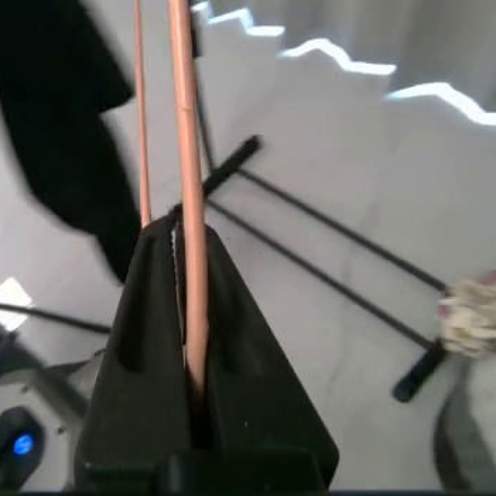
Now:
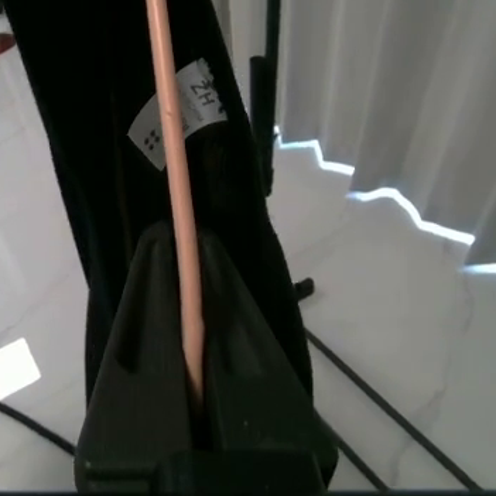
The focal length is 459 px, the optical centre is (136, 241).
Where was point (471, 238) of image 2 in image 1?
[391, 68]
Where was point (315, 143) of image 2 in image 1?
[243, 11]
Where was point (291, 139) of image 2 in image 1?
[219, 11]
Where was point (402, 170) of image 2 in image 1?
[324, 20]
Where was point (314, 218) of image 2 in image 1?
[251, 82]
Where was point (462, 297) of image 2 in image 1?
[388, 123]
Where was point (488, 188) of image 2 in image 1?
[397, 16]
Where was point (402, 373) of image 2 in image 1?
[344, 198]
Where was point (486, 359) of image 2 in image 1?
[412, 170]
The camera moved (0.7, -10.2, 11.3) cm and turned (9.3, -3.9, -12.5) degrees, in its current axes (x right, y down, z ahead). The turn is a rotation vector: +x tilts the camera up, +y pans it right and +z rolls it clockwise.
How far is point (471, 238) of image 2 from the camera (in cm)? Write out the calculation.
In image 1: (391, 68)
Lens distortion: too large to triangulate
Estimated depth: about 122.7 cm
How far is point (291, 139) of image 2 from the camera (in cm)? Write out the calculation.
In image 1: (219, 11)
Lens distortion: small
With the camera's turn undone = (219, 11) rotated by (-9.3, 3.9, 12.5) degrees = (284, 119)
Parallax in y = 119 - 139 = -20 px
Pixels from centre = 119 - 241 = -122 px
Depth = (focal length * move down - pixels from centre * move ahead) / parallax = (459 * (-10.2) - (-122) * 11.3) / (-20) = (-4681.8 - (-1378.6)) / (-20) = -3303.2 / (-20) = 165.2 cm
